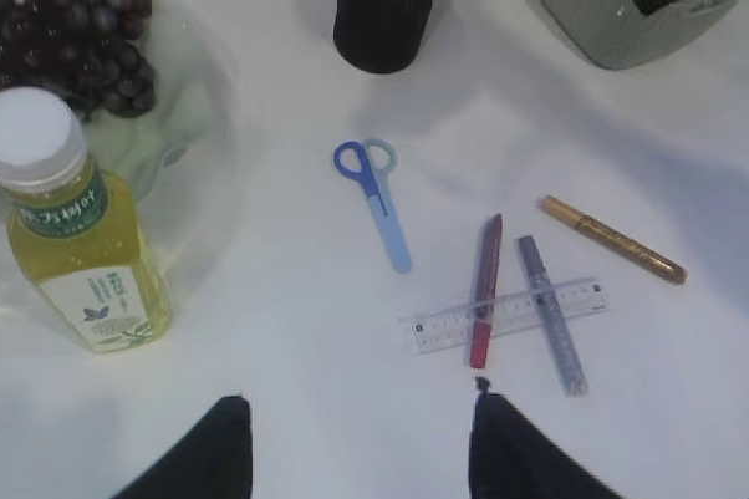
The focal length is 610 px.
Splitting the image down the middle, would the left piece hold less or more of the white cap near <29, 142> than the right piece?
more

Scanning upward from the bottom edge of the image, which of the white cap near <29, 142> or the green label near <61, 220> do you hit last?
the white cap

